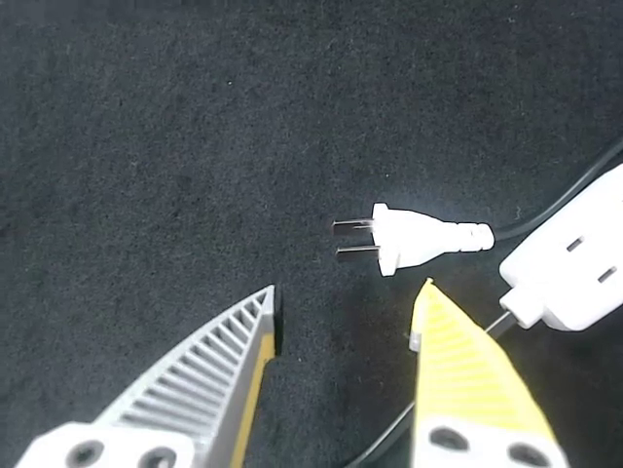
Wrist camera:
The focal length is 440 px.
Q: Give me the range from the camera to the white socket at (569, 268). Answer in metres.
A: 0.129 metres
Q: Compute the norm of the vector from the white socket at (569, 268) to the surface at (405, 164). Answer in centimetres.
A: 6.3 centimetres
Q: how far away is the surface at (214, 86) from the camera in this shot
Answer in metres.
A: 0.183 metres
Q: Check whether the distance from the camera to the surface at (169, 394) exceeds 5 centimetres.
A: Yes
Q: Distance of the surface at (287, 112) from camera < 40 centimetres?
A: Yes
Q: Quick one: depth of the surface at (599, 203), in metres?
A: 0.131 metres
